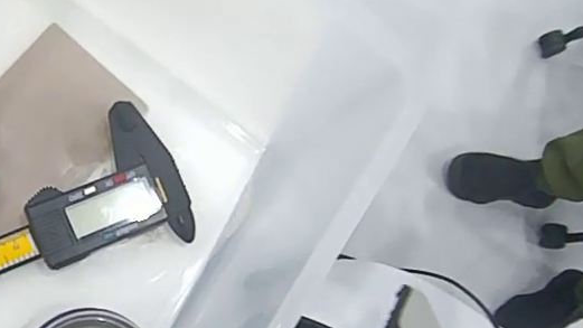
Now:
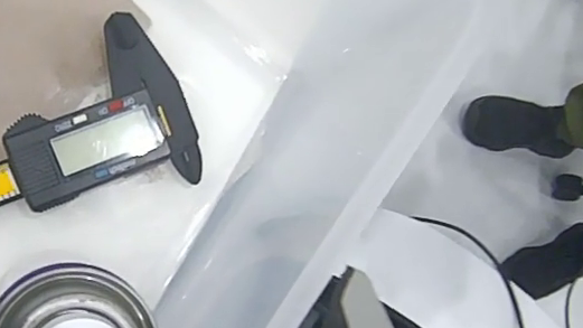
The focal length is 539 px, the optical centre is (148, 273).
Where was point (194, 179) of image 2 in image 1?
[188, 239]
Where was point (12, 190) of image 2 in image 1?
[32, 251]
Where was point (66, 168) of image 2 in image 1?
[78, 231]
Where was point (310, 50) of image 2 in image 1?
[285, 127]
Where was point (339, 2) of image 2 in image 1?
[305, 90]
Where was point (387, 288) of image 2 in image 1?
out of view
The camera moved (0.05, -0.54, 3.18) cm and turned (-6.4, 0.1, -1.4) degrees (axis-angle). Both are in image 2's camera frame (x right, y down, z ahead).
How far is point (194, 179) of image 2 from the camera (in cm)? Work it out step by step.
Same point in image 1: (188, 239)
Lens distortion: small
With the camera's turn undone = (188, 239) rotated by (6.4, -0.1, 1.4) degrees = (189, 179)
Shift in x = 189 − 194 = -5 px, too small to triangulate
Depth ≈ 21.9 cm
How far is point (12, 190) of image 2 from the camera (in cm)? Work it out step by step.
Same point in image 1: (32, 251)
Lens distortion: small
With the camera's turn undone = (32, 251) rotated by (6.4, -0.1, 1.4) degrees = (31, 187)
Shift in x = 31 − 12 = 19 px
Pixels from centre = 31 − 148 = -117 px
Depth = (focal length × move right − pixels from centre × move ahead) / shift = (539 × 0.05 − (-117) × 3.18) / 19 = (26.95 − (-372.06)) / 19 = 399.01 / 19 = 21.0 cm
